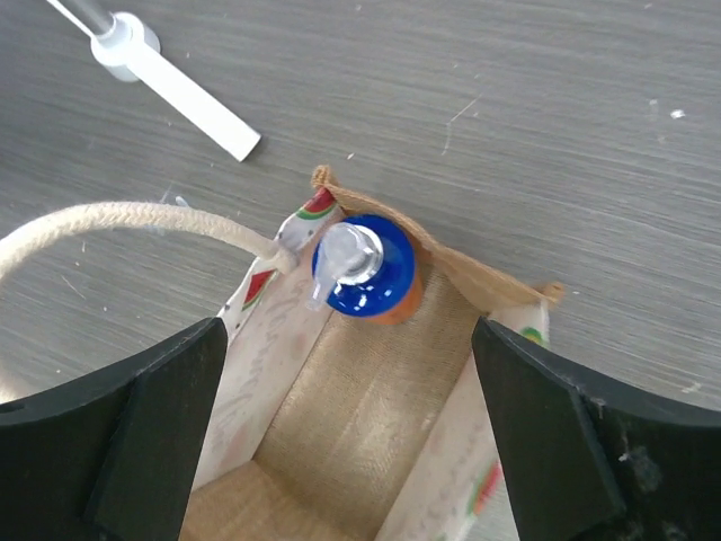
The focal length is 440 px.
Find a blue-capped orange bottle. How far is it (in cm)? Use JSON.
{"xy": [366, 275], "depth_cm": 20.6}
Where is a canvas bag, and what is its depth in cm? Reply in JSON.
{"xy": [349, 427], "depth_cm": 35.4}
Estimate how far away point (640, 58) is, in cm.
35.7
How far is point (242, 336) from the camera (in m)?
0.258
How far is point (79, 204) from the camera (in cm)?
43.2
